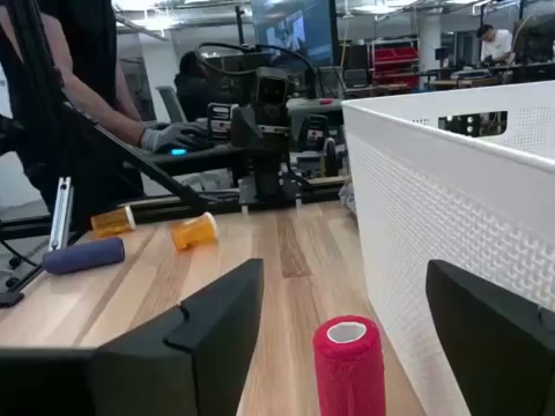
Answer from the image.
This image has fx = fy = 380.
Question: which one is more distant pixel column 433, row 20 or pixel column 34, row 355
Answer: pixel column 433, row 20

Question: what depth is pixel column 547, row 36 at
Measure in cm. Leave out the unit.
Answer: 449.4

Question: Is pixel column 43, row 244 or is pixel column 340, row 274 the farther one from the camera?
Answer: pixel column 43, row 244

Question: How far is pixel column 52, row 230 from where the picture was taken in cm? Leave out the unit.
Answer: 69.3

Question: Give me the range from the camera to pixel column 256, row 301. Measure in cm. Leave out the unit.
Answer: 9.5

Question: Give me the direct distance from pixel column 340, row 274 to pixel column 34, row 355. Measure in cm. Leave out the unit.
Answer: 46.9

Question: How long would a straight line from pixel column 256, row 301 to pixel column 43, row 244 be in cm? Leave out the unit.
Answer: 76.0

